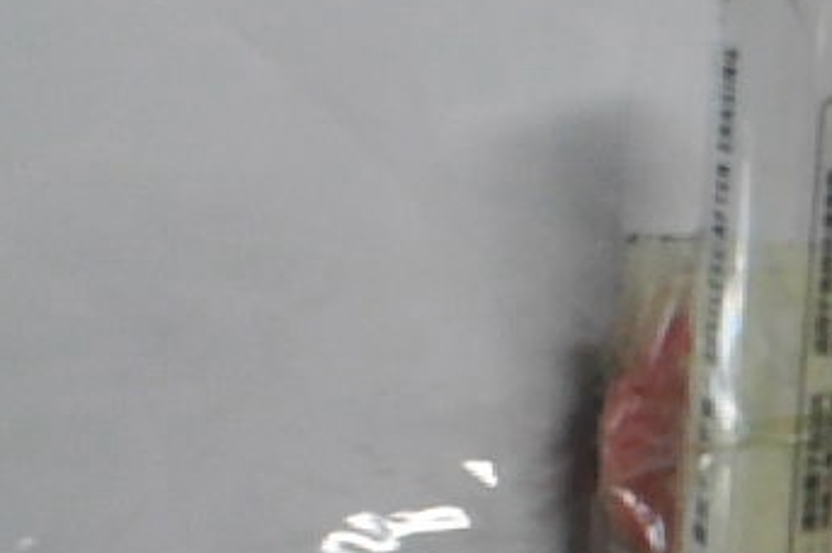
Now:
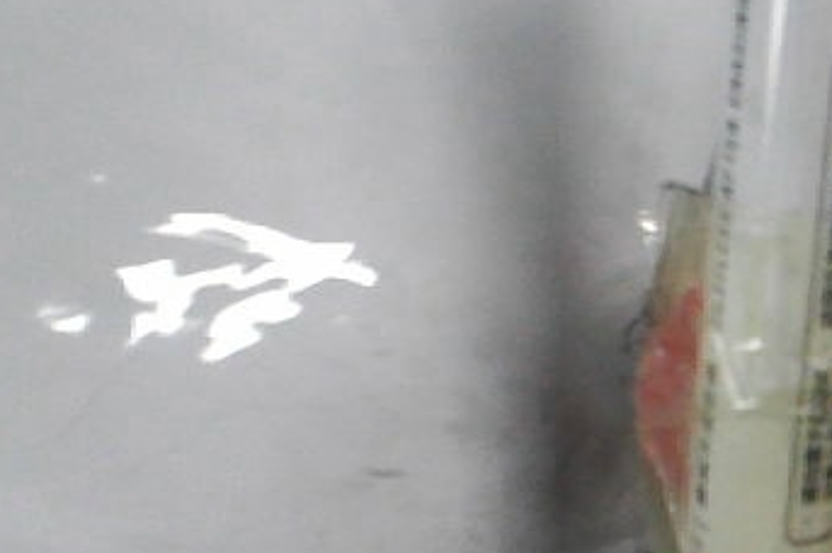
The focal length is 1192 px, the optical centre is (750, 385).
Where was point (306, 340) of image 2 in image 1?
[309, 471]
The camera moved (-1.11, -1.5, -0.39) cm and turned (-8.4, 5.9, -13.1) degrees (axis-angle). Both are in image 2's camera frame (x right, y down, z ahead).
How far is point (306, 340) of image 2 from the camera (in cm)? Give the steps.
Same point in image 1: (309, 471)
Lens distortion: small
With the camera's turn undone = (309, 471) rotated by (8.4, -5.9, 13.1) degrees = (173, 175)
Disparity in y = 175 − 340 = -165 px
Pixels from centre = 175 − 385 = -210 px
Depth = (focal length × move down − pixels from centre × move ahead) / disparity = (1192 × (-1.5) − (-210) × (-0.39)) / (-165) = (-1788 − 81.9) / (-165) = -1869.9 / (-165) = 11.3 cm
